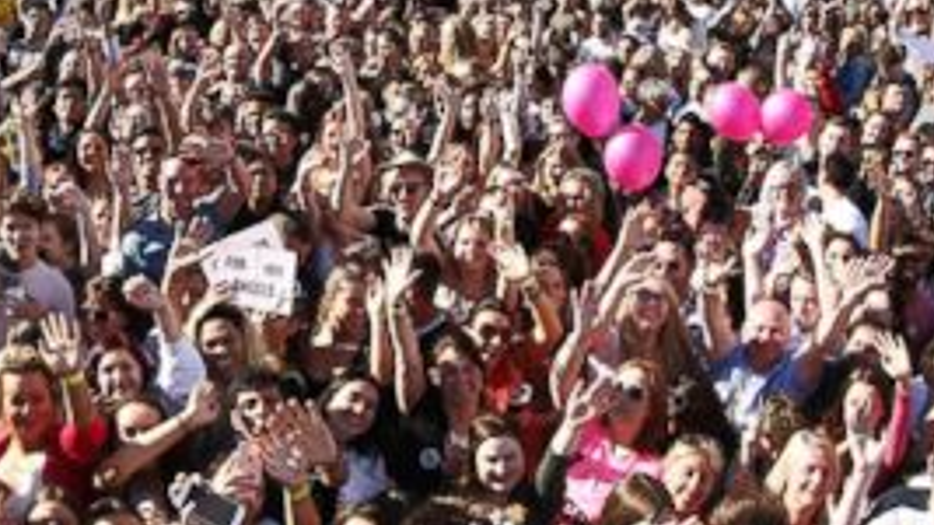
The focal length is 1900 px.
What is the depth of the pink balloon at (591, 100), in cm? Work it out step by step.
Opposite edges: (591, 61), (591, 138)
True size: about 38.1 cm
Size in pixels = 138 - 61 = 77 px
Distance = focal length * true size / size in pixels = 1900 * 38.1 / 77 = 940.1 cm
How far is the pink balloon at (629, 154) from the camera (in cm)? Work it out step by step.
Opposite edges: (632, 122), (632, 196)
True size: about 33.6 cm
Size in pixels = 196 - 122 = 74 px
Distance = focal length * true size / size in pixels = 1900 * 33.6 / 74 = 862.7 cm
